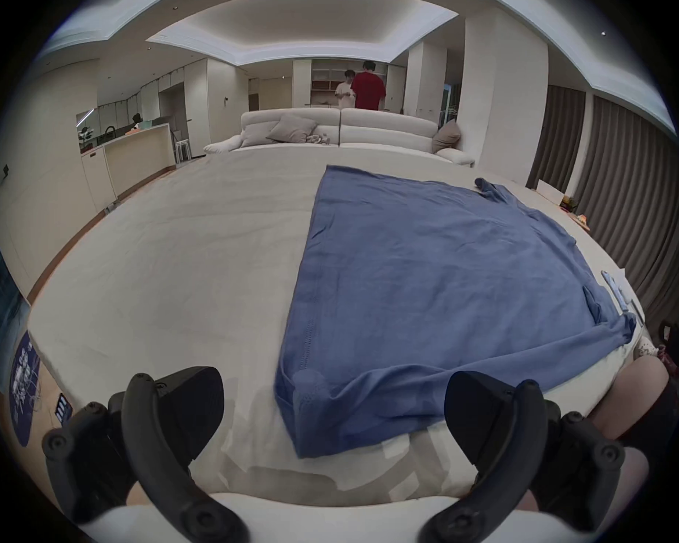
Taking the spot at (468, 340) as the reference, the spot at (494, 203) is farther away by 29.2 centimeters.
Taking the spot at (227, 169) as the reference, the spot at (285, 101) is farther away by 463.8 centimeters.
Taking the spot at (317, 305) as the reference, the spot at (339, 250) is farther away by 5.9 centimeters.
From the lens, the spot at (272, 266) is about 20.5 centimeters away.
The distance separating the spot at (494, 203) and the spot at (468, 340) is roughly 48.9 centimeters.
